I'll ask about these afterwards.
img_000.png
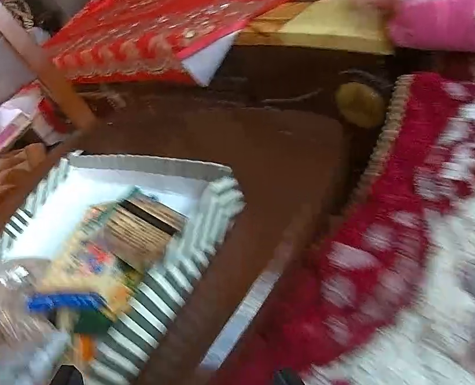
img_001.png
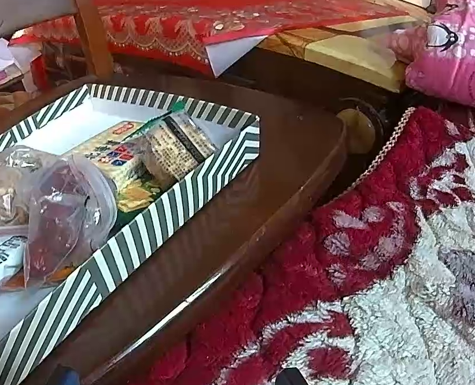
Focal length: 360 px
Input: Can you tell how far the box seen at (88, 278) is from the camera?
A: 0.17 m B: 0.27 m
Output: A
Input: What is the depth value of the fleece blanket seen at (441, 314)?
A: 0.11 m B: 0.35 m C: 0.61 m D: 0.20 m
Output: D
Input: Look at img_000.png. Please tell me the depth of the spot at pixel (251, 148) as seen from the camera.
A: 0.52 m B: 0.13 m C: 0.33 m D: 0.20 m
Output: C
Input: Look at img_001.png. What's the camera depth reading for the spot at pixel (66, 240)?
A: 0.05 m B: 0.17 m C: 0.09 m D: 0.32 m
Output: B
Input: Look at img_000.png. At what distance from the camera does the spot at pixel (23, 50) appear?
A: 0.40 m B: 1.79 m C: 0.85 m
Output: A
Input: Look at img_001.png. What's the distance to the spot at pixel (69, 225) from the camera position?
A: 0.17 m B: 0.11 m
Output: A
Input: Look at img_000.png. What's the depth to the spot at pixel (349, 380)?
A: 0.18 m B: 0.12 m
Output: A
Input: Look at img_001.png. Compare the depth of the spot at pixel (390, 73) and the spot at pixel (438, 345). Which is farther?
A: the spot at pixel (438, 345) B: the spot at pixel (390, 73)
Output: B
